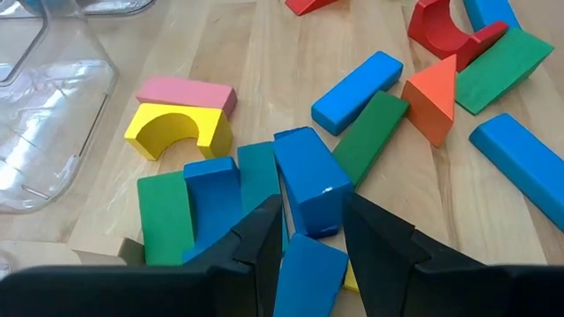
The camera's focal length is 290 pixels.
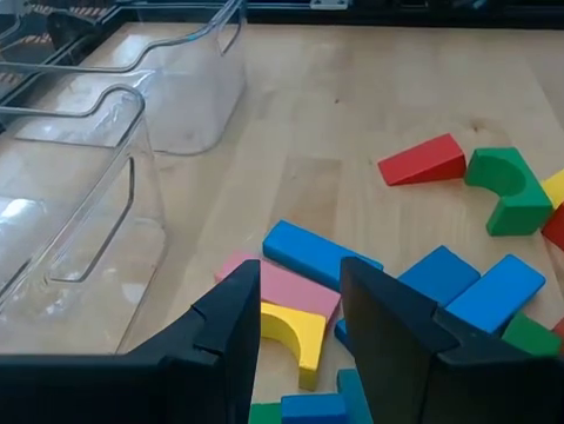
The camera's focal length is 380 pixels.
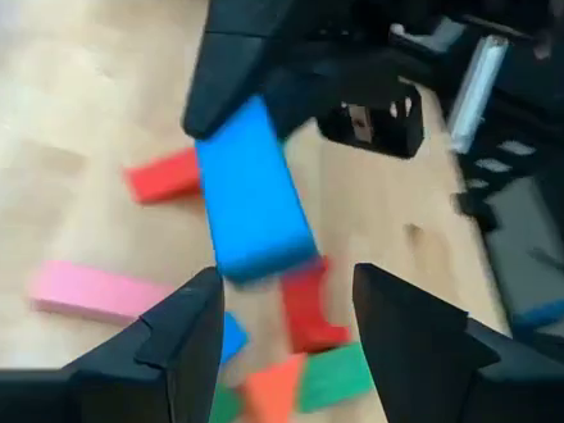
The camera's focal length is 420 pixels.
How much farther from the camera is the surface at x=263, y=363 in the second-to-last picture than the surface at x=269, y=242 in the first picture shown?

13 centimetres

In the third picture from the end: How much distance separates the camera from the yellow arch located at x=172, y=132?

~20 centimetres

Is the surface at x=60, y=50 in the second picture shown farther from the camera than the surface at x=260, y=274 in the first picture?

yes

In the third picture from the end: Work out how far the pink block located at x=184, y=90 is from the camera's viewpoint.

~21 centimetres

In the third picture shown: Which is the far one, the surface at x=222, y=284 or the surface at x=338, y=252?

the surface at x=338, y=252

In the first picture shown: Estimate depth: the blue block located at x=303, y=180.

~15 centimetres

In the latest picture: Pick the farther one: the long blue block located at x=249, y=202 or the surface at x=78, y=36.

the surface at x=78, y=36

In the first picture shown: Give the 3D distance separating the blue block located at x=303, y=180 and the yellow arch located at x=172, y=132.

~11 centimetres

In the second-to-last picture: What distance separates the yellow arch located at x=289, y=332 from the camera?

~20 centimetres

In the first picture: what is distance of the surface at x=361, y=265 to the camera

~9 centimetres

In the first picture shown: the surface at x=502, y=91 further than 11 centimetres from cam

yes

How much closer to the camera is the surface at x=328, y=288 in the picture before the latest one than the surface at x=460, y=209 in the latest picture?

21 centimetres

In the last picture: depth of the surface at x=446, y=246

~40 centimetres

